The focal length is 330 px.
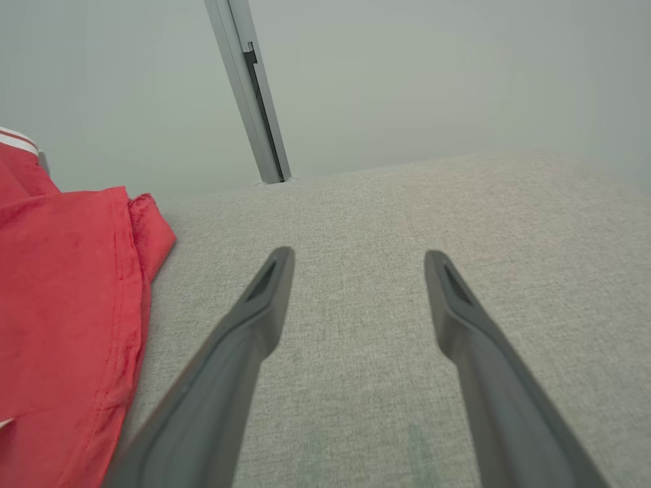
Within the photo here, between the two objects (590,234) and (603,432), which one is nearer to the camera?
(603,432)

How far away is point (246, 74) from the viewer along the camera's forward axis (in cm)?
59.5

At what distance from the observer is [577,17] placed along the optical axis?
489mm

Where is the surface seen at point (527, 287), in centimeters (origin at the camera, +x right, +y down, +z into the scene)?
(12.9, 2.8, 19.9)

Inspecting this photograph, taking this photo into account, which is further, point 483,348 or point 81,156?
point 81,156

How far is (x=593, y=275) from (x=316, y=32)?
0.539 metres

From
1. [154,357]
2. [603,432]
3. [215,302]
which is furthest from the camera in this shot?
[215,302]

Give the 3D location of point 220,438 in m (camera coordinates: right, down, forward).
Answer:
(-0.018, 0.034, 0.059)

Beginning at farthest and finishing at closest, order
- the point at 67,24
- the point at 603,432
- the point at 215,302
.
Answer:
the point at 67,24
the point at 215,302
the point at 603,432

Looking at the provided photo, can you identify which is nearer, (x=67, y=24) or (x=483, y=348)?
(x=483, y=348)

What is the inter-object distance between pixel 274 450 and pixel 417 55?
601 millimetres

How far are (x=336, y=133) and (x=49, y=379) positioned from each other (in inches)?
21.90

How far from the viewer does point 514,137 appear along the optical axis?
2.012 feet

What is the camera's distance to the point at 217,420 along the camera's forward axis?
60 mm

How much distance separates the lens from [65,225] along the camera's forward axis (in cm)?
29.0

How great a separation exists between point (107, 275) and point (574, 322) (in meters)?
0.309

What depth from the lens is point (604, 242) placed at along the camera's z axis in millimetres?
218

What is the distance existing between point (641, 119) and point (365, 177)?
622 millimetres

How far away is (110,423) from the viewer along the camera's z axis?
0.169m

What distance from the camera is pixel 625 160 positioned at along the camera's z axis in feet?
2.021

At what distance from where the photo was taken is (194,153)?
0.672 metres

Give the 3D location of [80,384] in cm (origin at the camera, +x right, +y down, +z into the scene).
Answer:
(-12.9, 7.4, 18.6)

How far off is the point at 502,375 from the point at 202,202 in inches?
15.22
